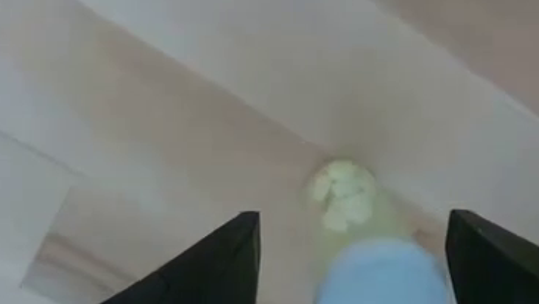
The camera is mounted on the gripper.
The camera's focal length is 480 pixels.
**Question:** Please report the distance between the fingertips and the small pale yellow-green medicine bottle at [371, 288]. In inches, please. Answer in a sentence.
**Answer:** Right now, the small pale yellow-green medicine bottle at [371, 288] is 0.8 inches from the gripper tips.

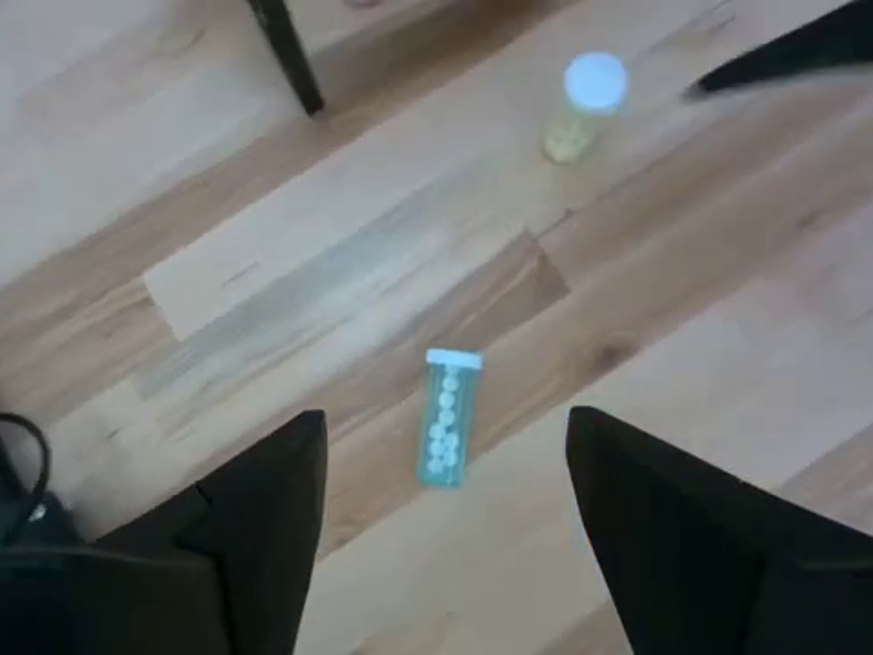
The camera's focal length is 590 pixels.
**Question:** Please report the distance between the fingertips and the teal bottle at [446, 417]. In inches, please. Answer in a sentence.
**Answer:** Right now, the teal bottle at [446, 417] is 6.8 inches from the gripper tips.

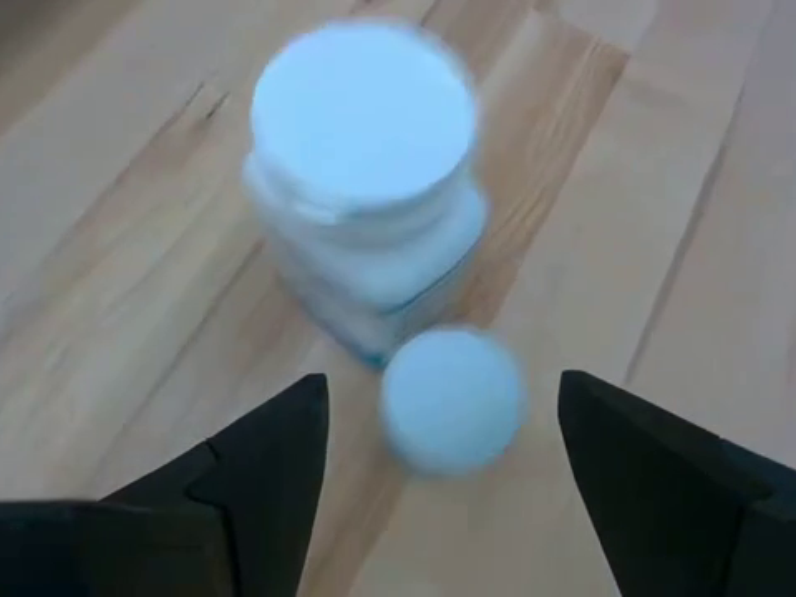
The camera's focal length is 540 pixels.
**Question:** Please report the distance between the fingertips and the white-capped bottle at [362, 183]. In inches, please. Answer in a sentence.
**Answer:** Right now, the white-capped bottle at [362, 183] is 1.9 inches from the gripper tips.

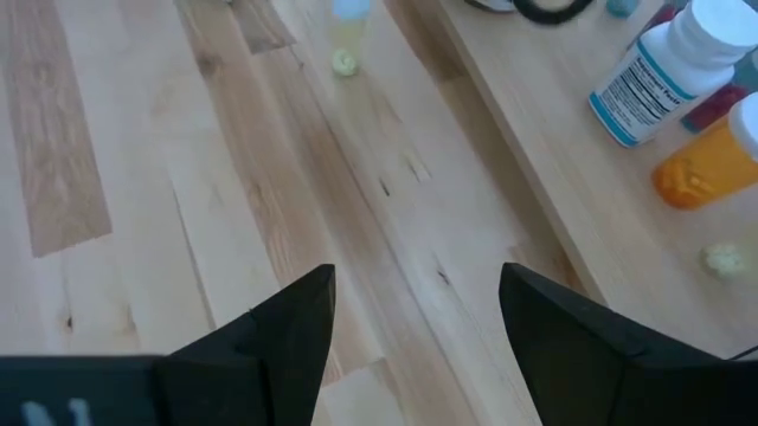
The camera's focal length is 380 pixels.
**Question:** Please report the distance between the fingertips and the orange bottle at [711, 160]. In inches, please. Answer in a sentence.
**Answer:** Right now, the orange bottle at [711, 160] is 8.6 inches from the gripper tips.

